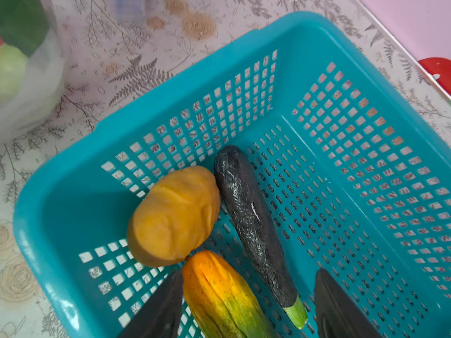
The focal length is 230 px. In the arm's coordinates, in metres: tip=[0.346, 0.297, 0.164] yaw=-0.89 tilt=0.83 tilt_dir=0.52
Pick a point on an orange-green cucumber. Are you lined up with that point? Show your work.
Orange-green cucumber: at (229, 308)
Spot straight below the gripper: (224, 263)
Error right in the picture ≈ 0.005 m
Error up in the picture ≈ -0.030 m
Picture right, in the arm's axes = (cos(yaw), sin(yaw)) = (cos(-0.89), sin(-0.89)) = (0.629, -0.777)
Picture up, in the arm's axes = (-sin(yaw), cos(yaw)) = (0.777, 0.629)
Move = error right × picture right + error up × picture up = 0.005 × (0.629, -0.777) + (-0.030) × (0.777, 0.629) = (-0.020, -0.023) m
Goal = tip + move = (0.346, 0.297) + (-0.020, -0.023) = (0.326, 0.274) m
Length of the move = √((-0.020)² + (-0.023)²) = 0.030 m
Lined up (within 0.02 m)? 0.030 ≥ 0.02, so no
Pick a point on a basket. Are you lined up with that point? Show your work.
Basket: at (332, 32)
Spot straight below the gripper: (224, 263)
Error right in the picture ≈ 0.083 m
Error up in the picture ≈ 0.176 m
Picture right, in the arm's axes = (cos(yaw), sin(yaw)) = (cos(-0.89), sin(-0.89)) = (0.629, -0.777)
Picture up, in the arm's axes = (-sin(yaw), cos(yaw)) = (0.777, 0.629)
Move = error right × picture right + error up × picture up = 0.083 × (0.629, -0.777) + 0.176 × (0.777, 0.629) = (0.189, 0.046) m
Goal = tip + move = (0.346, 0.297) + (0.189, 0.046) = (0.535, 0.343) m
Length of the move = √(0.189² + 0.046²) = 0.195 m
Lined up (within 0.02 m)? 0.195 ≥ 0.02, so no
